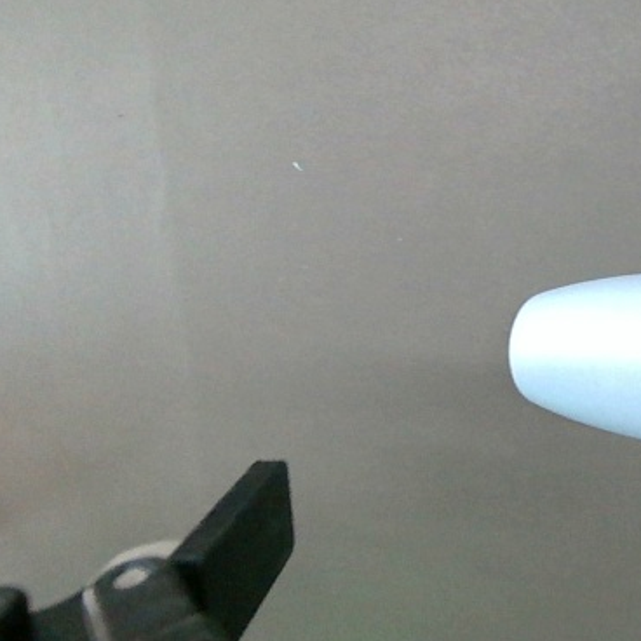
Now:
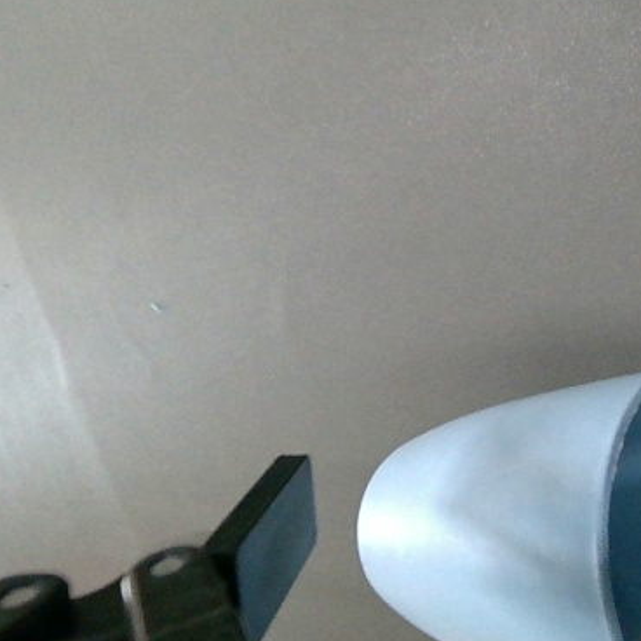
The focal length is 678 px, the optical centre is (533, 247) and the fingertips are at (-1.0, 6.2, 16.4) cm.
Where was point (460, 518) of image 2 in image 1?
[607, 349]
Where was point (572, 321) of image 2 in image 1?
out of view
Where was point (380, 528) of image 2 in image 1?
[535, 349]
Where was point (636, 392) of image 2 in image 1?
out of view
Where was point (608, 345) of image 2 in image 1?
out of view
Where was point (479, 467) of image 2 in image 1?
[619, 316]
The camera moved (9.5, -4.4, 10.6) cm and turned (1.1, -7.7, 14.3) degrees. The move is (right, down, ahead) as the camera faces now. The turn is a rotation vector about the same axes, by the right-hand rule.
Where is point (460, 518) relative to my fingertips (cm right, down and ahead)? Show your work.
In image 1: (607, 349)
Lens distortion: small
With the camera's turn undone = (607, 349) rotated by (-1.1, 7.7, -14.3) degrees = (726, 331)
Shift in x = 726 − 460 = 266 px
Pixels from centre = 726 − 533 = 193 px
Depth = (focal length × move right − pixels from centre × move ahead) / shift = (678 × 9.5 − 193 × 10.6) / 266 = (6441 − 2045.8) / 266 = 4395.2 / 266 = 16.5 cm
Right of the camera = (x − centre x) × depth / focal length = (460 − 533) × 16.5 / 678 = -1.8 cm
Down from the camera = (y − centre y) × depth / focal length = (518 − 247) × 16.5 / 678 = 6.6 cm
From the fingertips = (right, down, depth) − fingertips = (-1.8, 6.6, 16.5) − (-1.0, 6.2, 16.4) = (-0.8, 0.4, 0.1) cm
If I closed now, would that point be between the fingertips? yes
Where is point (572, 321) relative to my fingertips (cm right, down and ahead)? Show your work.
In image 1: out of view, so can't triangulate
Estimated depth ≈ 21.1 cm
Right of the camera = (x − centre x) × depth / focal length = (572 − 533) × 21.1 / 678 = 1.2 cm
Down from the camera = (y − centre y) × depth / focal length = (321 − 247) × 21.1 / 678 = 2.3 cm
From the fingertips = (right, down, depth) − fingertips = (1.2, 2.3, 21.1) − (-1.0, 6.2, 16.4) = (2.2, -3.9, 4.7) cm
If I closed now, would that point be between the fingertips? no
